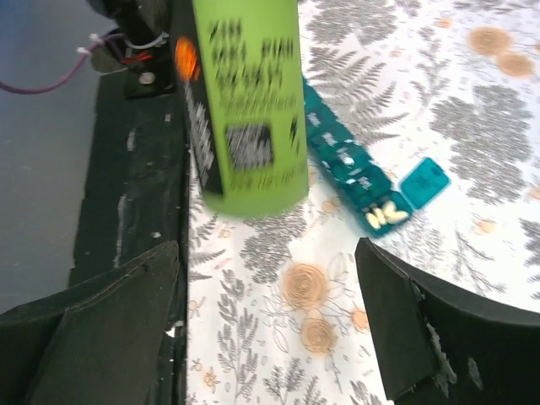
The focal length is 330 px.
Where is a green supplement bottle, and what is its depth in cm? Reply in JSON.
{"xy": [237, 46], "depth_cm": 10.6}
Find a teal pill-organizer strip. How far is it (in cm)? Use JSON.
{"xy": [381, 207], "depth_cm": 29.2}
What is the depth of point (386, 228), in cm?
28.4
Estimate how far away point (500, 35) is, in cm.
35.0
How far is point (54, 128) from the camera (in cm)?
43.1
